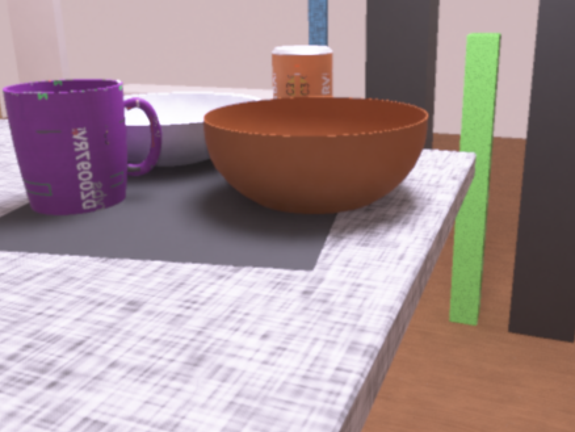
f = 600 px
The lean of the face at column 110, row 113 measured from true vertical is 1 degree.
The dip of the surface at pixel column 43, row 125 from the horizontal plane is 88 degrees.
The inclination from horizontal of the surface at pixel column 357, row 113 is 85 degrees.
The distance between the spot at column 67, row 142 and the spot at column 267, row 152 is 165 mm.
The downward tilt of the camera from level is 20 degrees.
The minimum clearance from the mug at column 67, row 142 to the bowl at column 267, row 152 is 41 mm.
